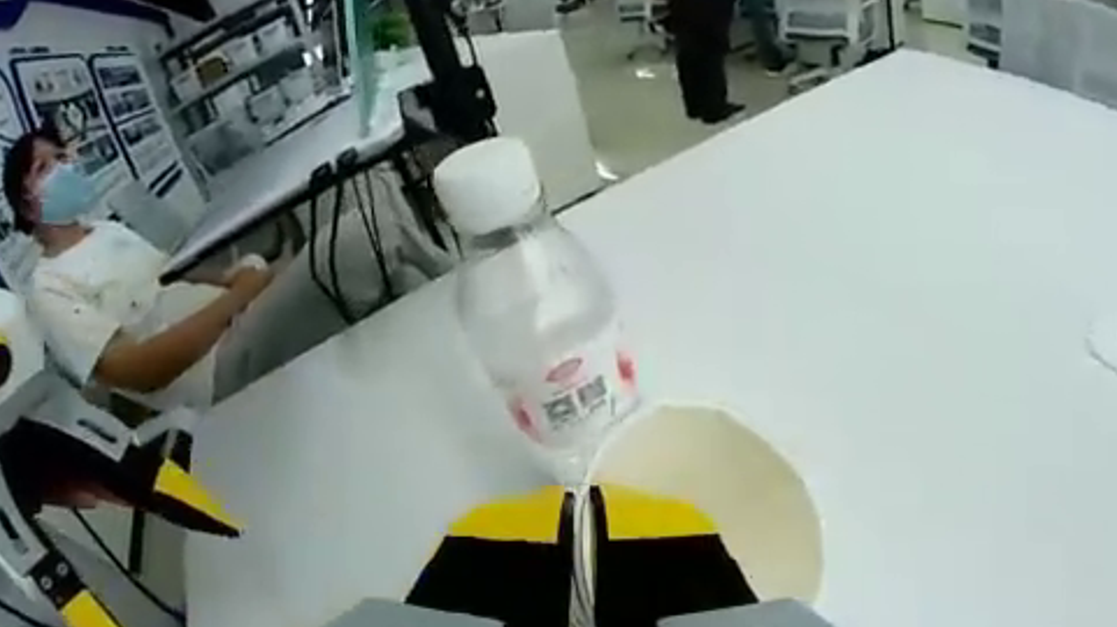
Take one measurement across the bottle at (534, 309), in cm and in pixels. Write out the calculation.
Real size ≈ 5.1 cm
Edges: (472, 345), (599, 272)
Apparent size = √((599 - 472)² + (345 - 272)²) = 146 px
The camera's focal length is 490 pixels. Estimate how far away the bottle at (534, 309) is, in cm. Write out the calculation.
Depth = focal length · real size / apparent size = 490 · 5.1 / 146 = 17.1 cm
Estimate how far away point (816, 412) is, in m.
0.228
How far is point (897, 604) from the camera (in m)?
0.132
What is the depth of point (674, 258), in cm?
37.2
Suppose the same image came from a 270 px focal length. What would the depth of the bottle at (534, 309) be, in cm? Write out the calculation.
Depth = focal length · real size / apparent size = 270 · 5.1 / 146 = 9.4 cm
